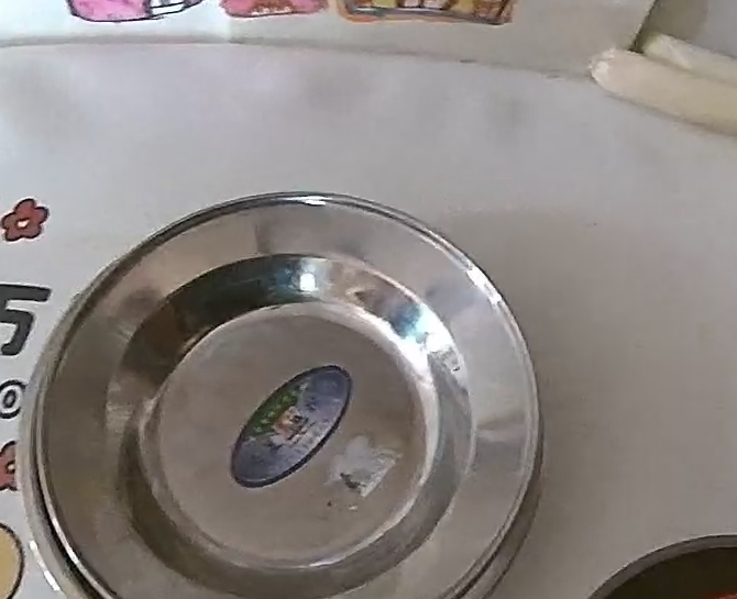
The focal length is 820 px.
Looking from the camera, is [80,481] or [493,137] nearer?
[80,481]

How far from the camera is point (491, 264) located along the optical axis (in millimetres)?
318

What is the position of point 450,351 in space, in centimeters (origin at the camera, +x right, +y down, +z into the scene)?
(2.7, 1.7, 27.0)

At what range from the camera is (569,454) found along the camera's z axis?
27.4 cm

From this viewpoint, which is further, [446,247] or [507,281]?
[507,281]

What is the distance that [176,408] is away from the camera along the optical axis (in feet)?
0.886

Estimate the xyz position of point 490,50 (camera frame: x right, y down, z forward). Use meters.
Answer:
(0.053, -0.120, 0.377)

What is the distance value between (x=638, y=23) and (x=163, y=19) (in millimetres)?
225

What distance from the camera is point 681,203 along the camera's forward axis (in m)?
0.340

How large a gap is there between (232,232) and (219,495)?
0.295ft

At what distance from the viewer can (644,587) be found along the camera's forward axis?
0.197 m

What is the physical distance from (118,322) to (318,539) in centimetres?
9.9

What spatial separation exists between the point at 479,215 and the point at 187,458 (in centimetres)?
15.1

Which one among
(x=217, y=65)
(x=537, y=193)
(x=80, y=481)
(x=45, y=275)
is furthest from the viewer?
(x=217, y=65)

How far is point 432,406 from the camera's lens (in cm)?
26.8

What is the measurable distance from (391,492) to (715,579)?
10.5 centimetres

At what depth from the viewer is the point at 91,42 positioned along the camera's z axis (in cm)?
38.9

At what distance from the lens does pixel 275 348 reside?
28.3 centimetres

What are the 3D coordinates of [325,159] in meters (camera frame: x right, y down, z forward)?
(-0.020, -0.059, 0.346)

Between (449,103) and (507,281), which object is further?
(449,103)

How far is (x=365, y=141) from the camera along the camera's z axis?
1.157ft

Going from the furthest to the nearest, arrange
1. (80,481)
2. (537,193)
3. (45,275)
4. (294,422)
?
(537,193)
(45,275)
(294,422)
(80,481)
